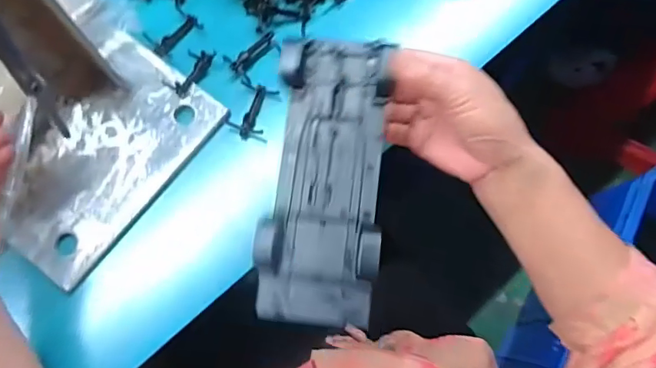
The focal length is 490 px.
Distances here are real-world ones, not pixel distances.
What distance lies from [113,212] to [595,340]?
1.237ft

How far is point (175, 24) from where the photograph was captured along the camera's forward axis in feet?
1.501

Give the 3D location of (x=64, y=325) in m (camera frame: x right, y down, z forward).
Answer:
(-0.212, 0.114, 0.397)

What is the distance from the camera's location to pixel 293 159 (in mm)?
342

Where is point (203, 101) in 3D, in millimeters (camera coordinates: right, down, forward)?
(-109, -73, 435)

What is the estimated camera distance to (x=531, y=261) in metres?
0.370

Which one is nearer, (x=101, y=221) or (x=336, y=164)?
(x=336, y=164)

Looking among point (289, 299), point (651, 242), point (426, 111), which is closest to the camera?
point (289, 299)

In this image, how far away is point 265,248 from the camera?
0.319 metres

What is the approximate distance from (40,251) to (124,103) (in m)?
0.141

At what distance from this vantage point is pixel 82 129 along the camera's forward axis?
428 millimetres

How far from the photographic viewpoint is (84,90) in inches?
17.00

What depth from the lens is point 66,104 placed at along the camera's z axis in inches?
16.89

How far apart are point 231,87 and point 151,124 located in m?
0.076

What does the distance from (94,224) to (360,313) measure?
235 mm

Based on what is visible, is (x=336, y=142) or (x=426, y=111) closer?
(x=336, y=142)

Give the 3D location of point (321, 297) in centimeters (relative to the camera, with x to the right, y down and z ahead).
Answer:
(-0.4, 7.3, 31.6)

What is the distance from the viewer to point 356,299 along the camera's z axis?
12.26 inches

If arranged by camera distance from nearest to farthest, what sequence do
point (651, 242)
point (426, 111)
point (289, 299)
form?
point (289, 299) < point (426, 111) < point (651, 242)

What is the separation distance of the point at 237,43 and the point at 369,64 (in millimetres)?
160

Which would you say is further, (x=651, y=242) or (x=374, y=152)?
(x=651, y=242)

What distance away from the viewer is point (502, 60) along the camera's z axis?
1.048m

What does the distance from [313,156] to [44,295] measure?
24.9cm
